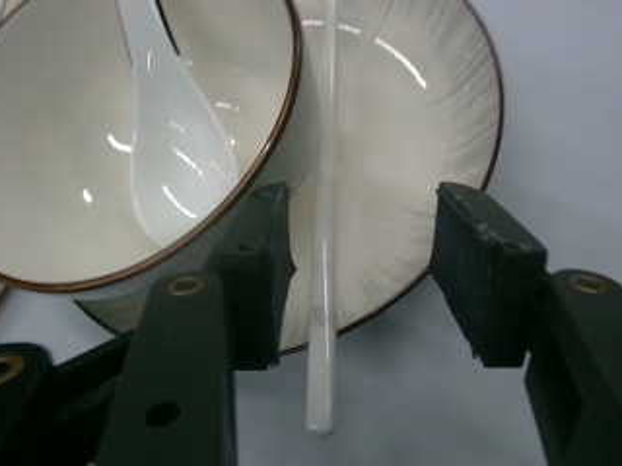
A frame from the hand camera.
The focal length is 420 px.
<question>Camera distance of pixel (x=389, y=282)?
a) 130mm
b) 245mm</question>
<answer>a</answer>
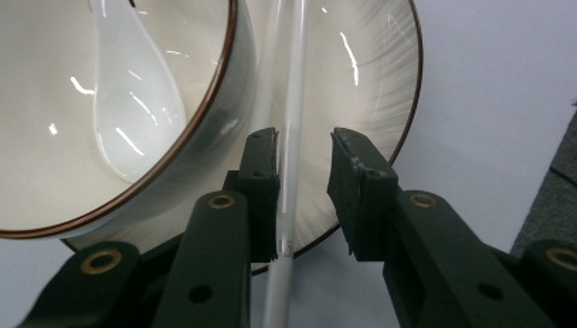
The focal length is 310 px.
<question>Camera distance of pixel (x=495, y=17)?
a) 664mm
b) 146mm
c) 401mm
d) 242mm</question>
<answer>b</answer>
